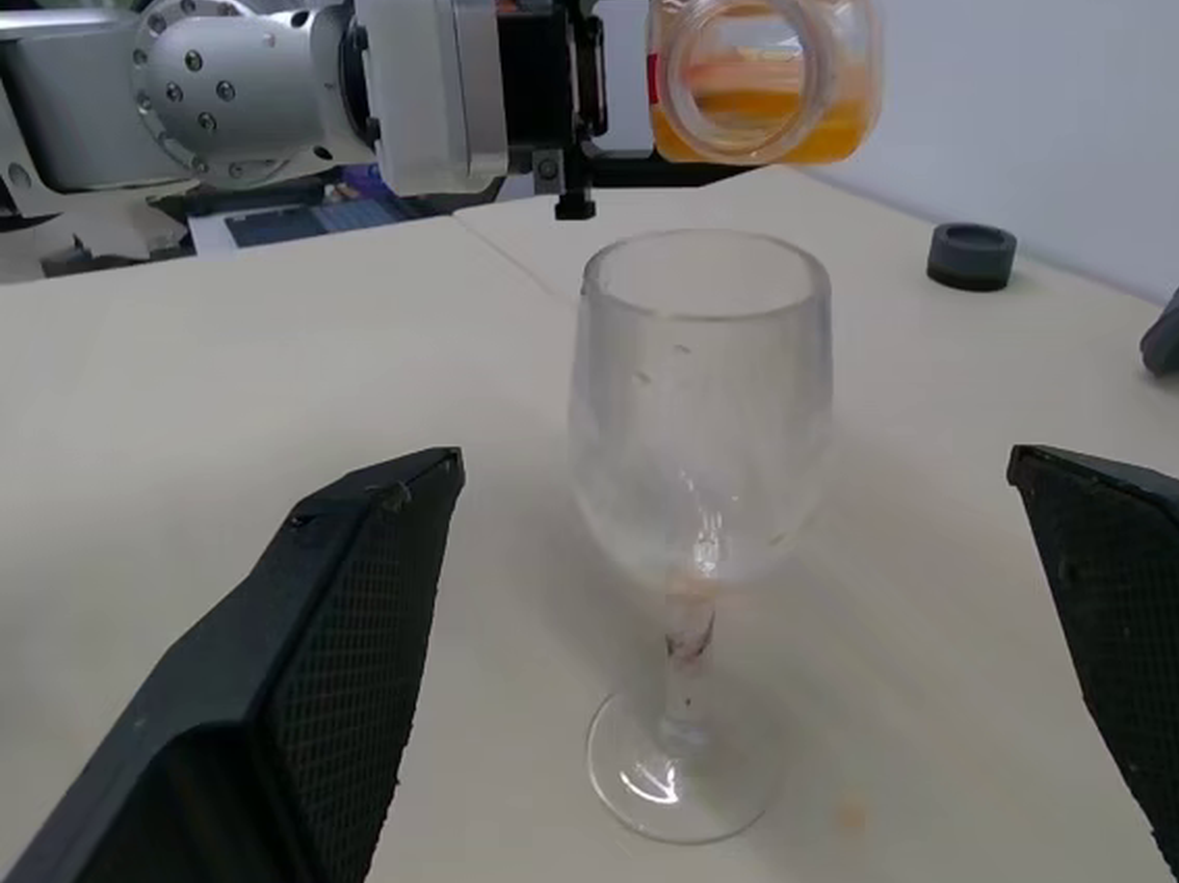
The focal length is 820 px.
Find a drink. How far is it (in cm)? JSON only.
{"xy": [776, 129], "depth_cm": 18.9}
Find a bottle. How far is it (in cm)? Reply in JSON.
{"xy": [764, 71], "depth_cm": 18.6}
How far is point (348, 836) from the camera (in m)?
0.068
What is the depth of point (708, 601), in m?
0.248
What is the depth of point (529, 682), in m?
0.291
